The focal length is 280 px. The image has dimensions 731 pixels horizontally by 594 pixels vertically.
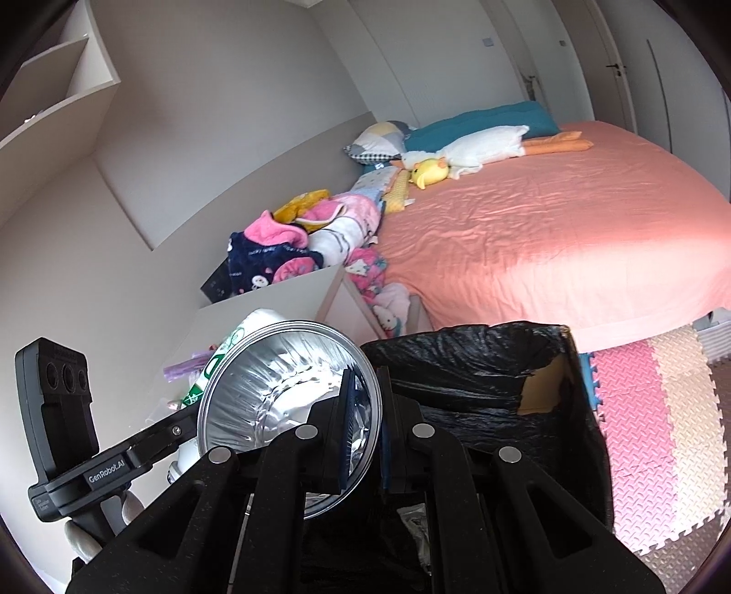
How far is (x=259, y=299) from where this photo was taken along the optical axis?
52.6 cm

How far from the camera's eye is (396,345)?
0.412m

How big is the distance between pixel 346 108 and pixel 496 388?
2286 mm

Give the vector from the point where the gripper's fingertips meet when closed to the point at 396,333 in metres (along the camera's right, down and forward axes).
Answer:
(0.070, 0.021, 0.513)

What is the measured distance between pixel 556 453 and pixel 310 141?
5.393ft

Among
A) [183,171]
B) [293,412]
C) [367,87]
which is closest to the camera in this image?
[293,412]

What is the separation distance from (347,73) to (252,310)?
8.980 feet

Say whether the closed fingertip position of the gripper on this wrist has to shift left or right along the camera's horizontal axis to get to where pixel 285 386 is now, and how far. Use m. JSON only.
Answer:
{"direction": "left", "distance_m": 0.042}

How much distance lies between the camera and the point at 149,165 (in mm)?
554

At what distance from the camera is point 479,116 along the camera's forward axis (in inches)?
54.67

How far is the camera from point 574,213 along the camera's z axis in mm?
697

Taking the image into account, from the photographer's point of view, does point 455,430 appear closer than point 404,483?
No

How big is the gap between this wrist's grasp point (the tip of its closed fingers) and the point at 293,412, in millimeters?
41

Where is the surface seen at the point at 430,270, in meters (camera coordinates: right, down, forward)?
(0.195, -0.114, 0.825)

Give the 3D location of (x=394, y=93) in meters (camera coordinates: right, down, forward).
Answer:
(0.281, -2.102, 2.145)

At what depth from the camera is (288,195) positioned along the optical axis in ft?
3.676

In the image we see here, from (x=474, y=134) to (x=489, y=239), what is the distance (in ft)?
2.912

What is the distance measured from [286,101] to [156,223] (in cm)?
106.7

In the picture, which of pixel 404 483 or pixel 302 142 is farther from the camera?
pixel 302 142

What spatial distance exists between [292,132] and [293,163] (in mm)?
216

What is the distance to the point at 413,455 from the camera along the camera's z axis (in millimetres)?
71

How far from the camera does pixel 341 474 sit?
6.7 cm

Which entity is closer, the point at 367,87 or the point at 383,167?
the point at 383,167

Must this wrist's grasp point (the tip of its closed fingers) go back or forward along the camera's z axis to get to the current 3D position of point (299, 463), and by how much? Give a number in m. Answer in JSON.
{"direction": "back", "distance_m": 0.064}

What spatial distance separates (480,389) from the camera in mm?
408

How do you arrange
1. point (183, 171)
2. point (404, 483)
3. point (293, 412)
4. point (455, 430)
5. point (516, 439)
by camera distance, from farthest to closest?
1. point (183, 171)
2. point (455, 430)
3. point (516, 439)
4. point (293, 412)
5. point (404, 483)

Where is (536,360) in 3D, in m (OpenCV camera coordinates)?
(0.228, 0.070, 0.322)
